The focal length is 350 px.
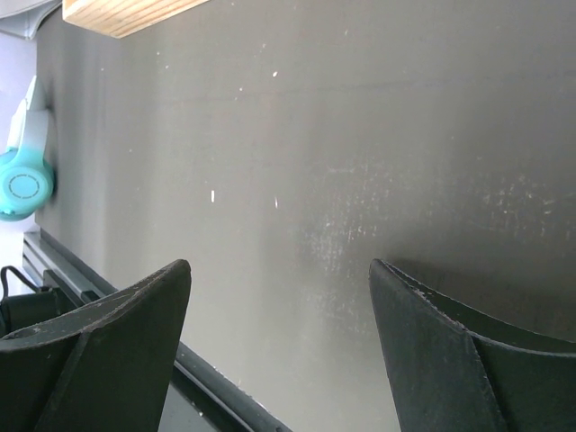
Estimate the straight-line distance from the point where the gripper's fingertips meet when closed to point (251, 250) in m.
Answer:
0.066

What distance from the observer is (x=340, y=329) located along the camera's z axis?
0.169 metres

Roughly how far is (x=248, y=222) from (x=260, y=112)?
0.066 meters

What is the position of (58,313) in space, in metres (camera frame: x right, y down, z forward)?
(-0.297, 0.122, 0.451)

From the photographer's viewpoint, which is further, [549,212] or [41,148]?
[41,148]

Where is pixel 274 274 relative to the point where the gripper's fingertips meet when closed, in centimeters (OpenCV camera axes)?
(-0.4, 1.1, 5.1)

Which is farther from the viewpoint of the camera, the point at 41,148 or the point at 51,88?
the point at 51,88

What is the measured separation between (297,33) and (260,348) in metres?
0.178

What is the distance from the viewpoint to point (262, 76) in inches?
8.02

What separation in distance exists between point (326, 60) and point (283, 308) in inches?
5.14

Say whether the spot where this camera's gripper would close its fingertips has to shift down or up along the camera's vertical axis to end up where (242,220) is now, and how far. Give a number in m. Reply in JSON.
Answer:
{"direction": "up", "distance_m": 0.020}

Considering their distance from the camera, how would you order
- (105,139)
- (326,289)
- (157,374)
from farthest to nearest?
(105,139) > (326,289) > (157,374)

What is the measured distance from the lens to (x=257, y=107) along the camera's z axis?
207 mm

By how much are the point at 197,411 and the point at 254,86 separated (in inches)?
9.06

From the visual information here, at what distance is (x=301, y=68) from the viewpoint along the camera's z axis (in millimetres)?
183

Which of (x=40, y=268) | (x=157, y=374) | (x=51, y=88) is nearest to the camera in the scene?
(x=157, y=374)

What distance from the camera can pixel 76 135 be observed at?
44.3 centimetres

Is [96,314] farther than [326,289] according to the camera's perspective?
No

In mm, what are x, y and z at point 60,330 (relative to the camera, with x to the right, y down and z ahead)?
(-49, 24, 75)

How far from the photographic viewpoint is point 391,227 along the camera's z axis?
0.492 feet

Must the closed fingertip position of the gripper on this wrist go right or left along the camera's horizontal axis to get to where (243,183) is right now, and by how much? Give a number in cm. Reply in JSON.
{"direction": "left", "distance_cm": 2.4}

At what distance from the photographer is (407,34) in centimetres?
14.3

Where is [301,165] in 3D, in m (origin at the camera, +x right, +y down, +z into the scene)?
(0.007, -0.028, 0.184)

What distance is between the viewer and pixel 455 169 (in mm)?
131

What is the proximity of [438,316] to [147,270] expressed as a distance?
27.8 cm

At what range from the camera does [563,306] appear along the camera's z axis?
0.360 feet

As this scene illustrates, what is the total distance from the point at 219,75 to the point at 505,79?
17.2cm
